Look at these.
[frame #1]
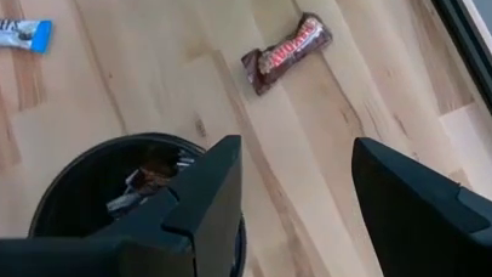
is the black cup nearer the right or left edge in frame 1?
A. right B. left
B
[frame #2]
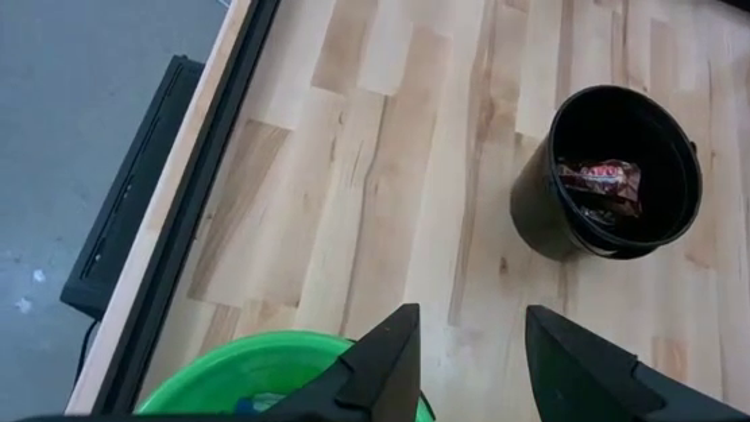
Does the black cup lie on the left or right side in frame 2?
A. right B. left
A
